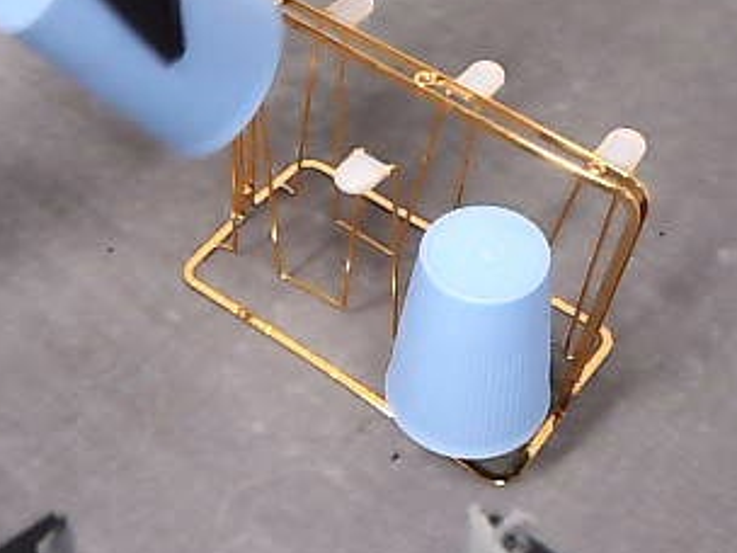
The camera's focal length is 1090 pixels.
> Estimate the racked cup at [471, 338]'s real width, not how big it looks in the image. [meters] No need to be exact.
0.07 m
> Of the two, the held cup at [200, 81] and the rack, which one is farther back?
The rack
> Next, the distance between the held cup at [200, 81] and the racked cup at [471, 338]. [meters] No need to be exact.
0.16 m
